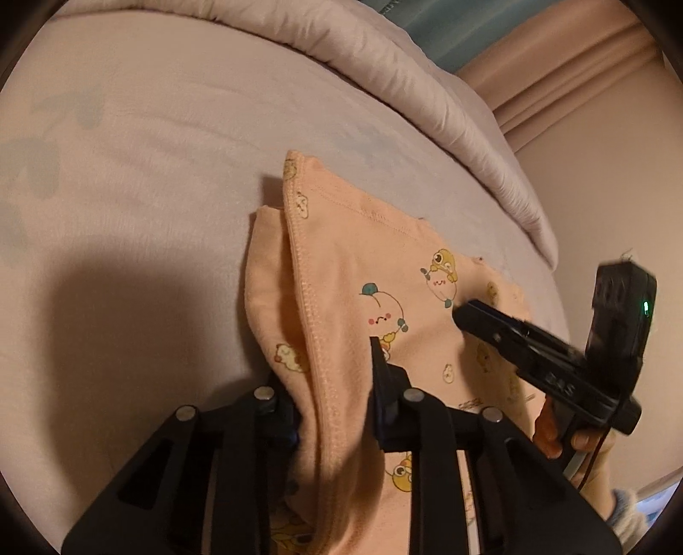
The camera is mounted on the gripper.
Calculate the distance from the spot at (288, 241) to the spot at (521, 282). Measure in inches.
17.2 inches.
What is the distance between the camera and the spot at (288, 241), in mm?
117 millimetres.
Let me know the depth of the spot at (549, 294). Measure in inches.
21.7 inches.
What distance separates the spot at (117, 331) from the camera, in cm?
7.6 centimetres.
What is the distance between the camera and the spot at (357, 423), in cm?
7.8 centimetres.
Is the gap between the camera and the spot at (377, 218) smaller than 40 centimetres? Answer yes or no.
Yes.
